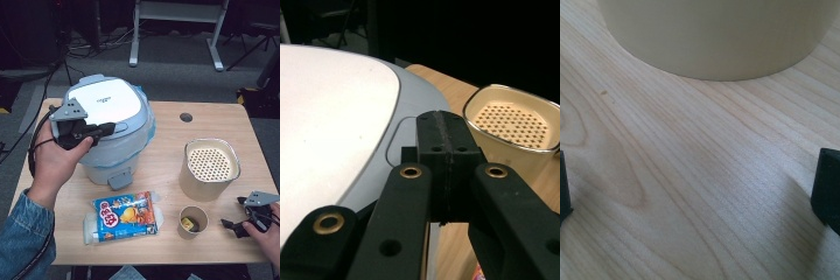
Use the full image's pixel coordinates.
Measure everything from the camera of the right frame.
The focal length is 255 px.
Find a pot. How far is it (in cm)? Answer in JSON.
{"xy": [719, 35], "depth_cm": 10.1}
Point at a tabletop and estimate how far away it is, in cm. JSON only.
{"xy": [667, 153], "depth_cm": 10.5}
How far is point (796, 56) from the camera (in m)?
0.12
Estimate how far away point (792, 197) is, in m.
0.10
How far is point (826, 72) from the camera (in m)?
0.12
